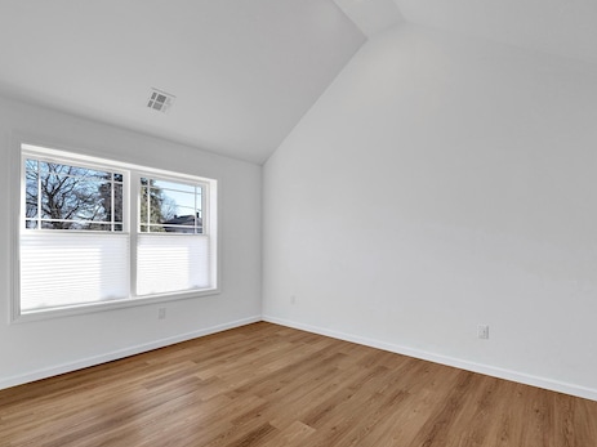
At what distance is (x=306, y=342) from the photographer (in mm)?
3908

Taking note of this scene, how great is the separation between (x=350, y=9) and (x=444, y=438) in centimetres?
387

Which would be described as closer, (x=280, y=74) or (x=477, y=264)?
(x=477, y=264)

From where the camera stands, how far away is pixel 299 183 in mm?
4559

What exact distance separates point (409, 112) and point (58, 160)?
3.62 m

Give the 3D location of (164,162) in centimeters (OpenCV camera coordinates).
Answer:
(-156, -71, 390)

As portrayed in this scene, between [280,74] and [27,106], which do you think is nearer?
[27,106]

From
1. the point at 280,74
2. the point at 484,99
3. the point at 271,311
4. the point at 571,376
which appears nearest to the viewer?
the point at 571,376

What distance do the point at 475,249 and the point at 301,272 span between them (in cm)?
229

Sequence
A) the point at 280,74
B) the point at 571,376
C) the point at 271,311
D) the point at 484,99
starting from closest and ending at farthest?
the point at 571,376 < the point at 484,99 < the point at 280,74 < the point at 271,311

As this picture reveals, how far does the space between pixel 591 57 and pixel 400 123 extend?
64.9 inches

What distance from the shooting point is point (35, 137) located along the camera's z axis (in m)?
3.03

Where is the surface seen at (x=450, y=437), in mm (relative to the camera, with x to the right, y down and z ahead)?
(999, 1394, 1986)

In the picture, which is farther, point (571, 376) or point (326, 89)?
point (326, 89)

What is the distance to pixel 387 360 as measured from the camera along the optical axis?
3.30 m

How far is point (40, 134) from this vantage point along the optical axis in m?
3.07

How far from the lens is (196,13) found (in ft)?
9.07

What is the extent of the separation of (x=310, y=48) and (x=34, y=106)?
106 inches

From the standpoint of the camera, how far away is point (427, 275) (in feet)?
10.8

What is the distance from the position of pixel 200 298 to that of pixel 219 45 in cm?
296

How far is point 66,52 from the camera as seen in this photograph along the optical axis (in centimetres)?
268

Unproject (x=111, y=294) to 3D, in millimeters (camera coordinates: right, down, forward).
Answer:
(-1987, 768, 3584)

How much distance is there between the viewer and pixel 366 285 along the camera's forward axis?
3795 millimetres
